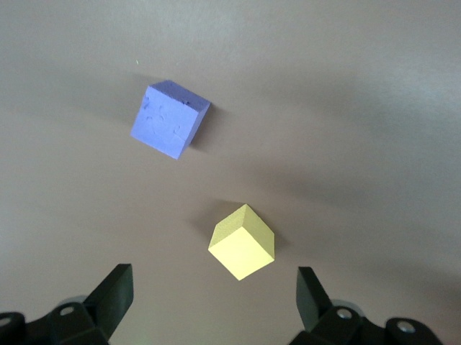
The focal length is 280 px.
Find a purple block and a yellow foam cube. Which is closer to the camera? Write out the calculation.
Purple block: at (171, 111), depth ≈ 29.1 cm
Yellow foam cube: at (242, 240), depth ≈ 34.6 cm
Comparison: 29.1 < 34.6
Answer: purple block
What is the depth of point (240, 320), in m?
0.485
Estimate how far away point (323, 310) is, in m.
0.113
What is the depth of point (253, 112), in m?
0.340
